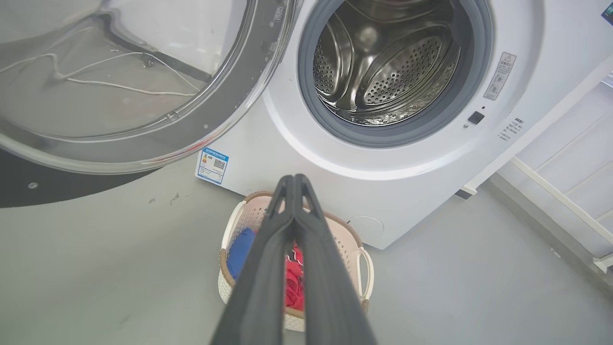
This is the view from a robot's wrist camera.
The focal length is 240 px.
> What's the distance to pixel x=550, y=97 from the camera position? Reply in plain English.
About 39.6 cm.
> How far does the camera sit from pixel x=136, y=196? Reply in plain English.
57.3 cm, roughly.
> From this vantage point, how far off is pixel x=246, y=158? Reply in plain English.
58.2 cm, roughly.
